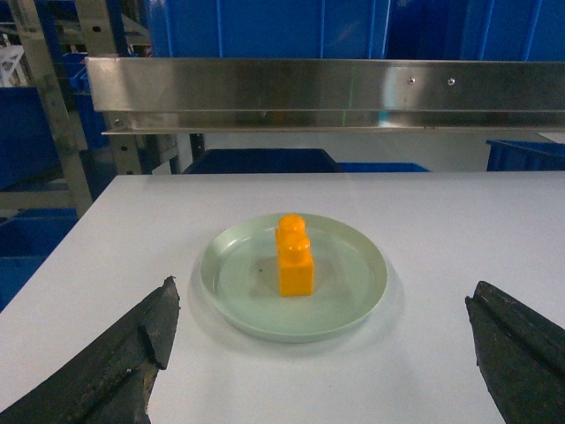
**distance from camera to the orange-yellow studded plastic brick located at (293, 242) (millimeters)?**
306 mm

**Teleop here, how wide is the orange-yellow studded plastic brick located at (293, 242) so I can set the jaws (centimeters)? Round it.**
3 cm

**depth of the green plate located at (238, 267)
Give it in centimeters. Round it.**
36 cm

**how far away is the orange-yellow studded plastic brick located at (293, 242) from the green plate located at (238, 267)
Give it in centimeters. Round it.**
8 cm

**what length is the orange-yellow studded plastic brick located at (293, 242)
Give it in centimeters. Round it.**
7 cm

